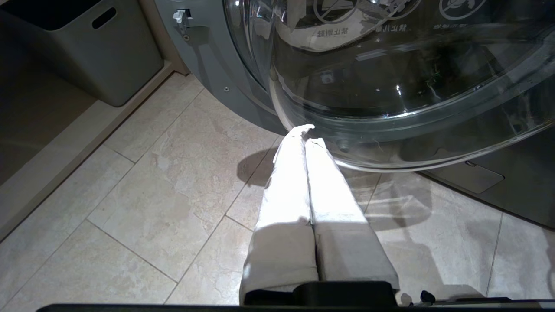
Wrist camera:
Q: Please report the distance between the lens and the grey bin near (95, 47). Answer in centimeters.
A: Somewhere near 73.4 centimeters.
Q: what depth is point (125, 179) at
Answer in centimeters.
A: I'd say 80.4 centimeters.
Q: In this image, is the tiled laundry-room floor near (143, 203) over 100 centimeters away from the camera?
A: Nope
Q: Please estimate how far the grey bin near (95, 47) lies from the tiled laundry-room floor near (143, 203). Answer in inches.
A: Around 16.9 inches.
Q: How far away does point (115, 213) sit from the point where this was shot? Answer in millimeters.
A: That's 754 millimeters.
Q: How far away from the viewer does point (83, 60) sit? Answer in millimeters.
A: That's 724 millimeters.
